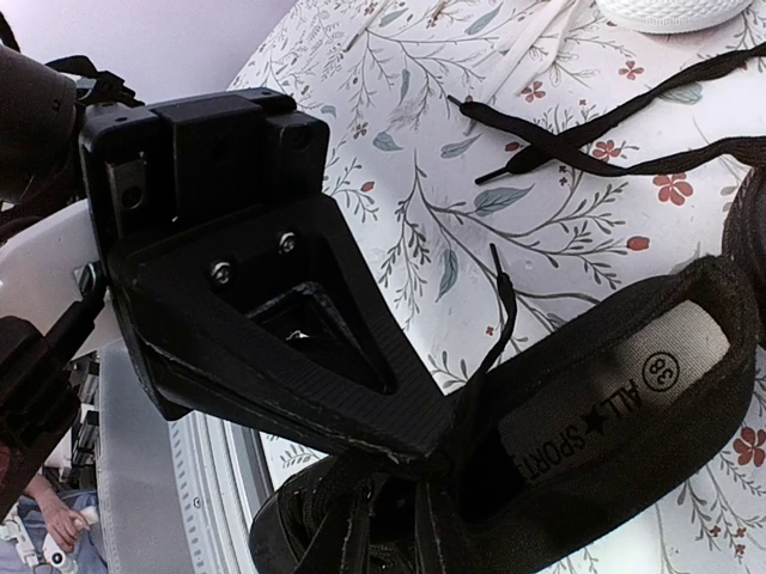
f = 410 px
1. Is the statement 'the shoe at pixel (587, 427) is to the right of the gripper, as the camera sees it' false or true?
a: false
b: true
b
2. Should someone behind the camera, looking the same way, grab the printed insole at pixel (600, 403) with their left or right hand if they want to reach across their body?
a: right
b: left
b
